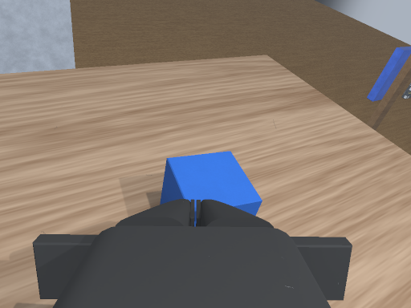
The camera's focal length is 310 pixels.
The depth of the block at (209,181) is 16.8cm.
The depth of point (386,95) is 138.6cm.
The depth of point (204,184) is 16.6cm.
The depth of point (74,37) is 233.6cm.
The depth of point (162,44) is 256.0cm.
The depth of point (174,160) is 17.6cm.
